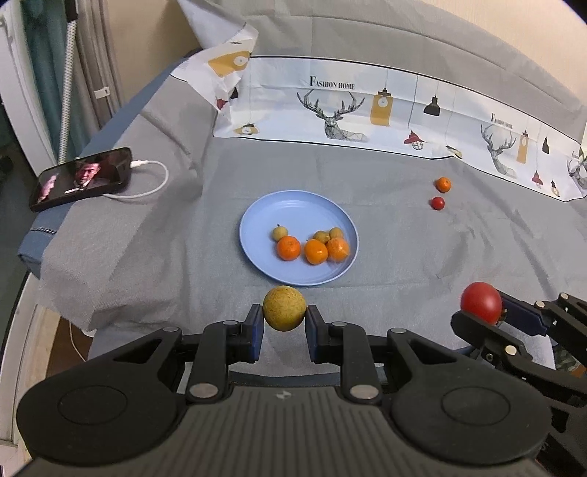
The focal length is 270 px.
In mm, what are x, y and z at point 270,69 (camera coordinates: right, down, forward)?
(-44, -469, 620)

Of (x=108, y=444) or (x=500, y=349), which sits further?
(x=500, y=349)

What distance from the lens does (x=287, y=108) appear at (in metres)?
0.704

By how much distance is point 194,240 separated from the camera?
1.441 feet

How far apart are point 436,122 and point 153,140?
0.779 m

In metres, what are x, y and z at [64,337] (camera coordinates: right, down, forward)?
(-0.796, 0.330, 0.693)

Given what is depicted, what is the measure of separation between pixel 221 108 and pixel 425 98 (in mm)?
584

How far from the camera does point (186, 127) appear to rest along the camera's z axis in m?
0.422

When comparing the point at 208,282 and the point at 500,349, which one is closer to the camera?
the point at 500,349

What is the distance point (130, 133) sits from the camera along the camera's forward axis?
1.111 feet

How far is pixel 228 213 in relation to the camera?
19.12 inches

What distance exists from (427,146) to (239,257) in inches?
24.83

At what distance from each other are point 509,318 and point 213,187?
0.517 m

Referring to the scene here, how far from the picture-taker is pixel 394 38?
21.19 inches

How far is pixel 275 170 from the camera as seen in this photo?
1.871ft

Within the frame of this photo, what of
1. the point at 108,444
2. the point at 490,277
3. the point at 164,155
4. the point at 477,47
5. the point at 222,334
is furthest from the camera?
the point at 477,47

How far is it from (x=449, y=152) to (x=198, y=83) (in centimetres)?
70.2

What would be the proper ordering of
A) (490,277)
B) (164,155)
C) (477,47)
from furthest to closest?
(477,47), (490,277), (164,155)

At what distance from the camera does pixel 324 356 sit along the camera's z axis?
0.316 feet

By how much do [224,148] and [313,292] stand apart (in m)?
0.396

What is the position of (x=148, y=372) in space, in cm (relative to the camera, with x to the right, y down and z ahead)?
(-3.8, 3.5, 6.2)

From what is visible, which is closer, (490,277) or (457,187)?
(490,277)

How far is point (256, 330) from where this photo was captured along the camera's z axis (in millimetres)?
110
